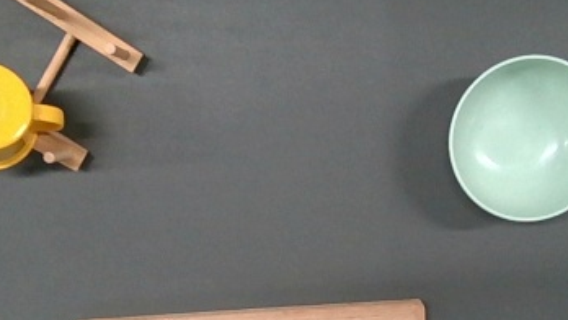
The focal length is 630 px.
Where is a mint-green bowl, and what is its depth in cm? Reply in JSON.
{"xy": [529, 133], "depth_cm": 55.7}
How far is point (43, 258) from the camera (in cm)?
58.8
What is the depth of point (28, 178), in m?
0.575
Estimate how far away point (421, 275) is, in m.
0.592
